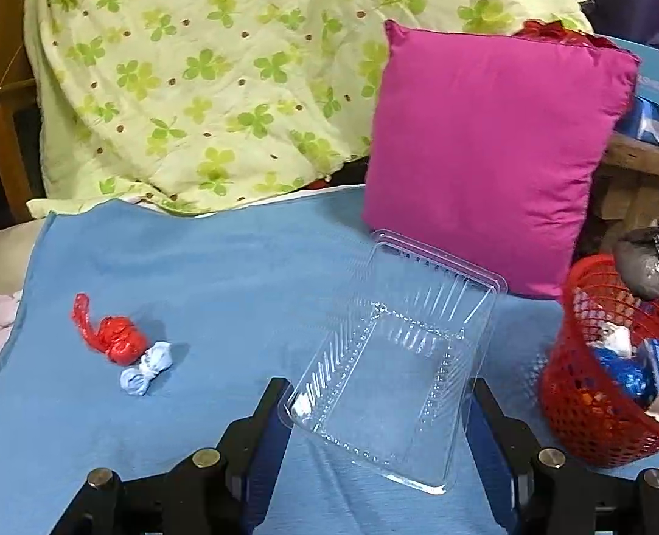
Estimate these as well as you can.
Which is nearest the camera out of the surface at (147, 161) and the pale blue wad located at (147, 369)? the pale blue wad located at (147, 369)
In this image, is the surface at (176, 126) over 20 inches away from the camera? yes
What's the range from the camera to the blue cloth located at (162, 426)? 14.1 inches
Between the green clover quilt located at (229, 44) and the knotted red bag located at (114, 339), what's closest to the camera? the knotted red bag
Work out how far the pink cushion located at (491, 154) is from the camera's viewpoint. 16.6 inches
From the camera's point of view, is the surface at (454, 71) or the surface at (342, 466) farther away? the surface at (454, 71)
Using depth, how far is the surface at (218, 286) from the surface at (147, 161)? 19.8 inches
Please tell me the depth of the surface at (218, 286) as seen from the camera. 22.5 inches
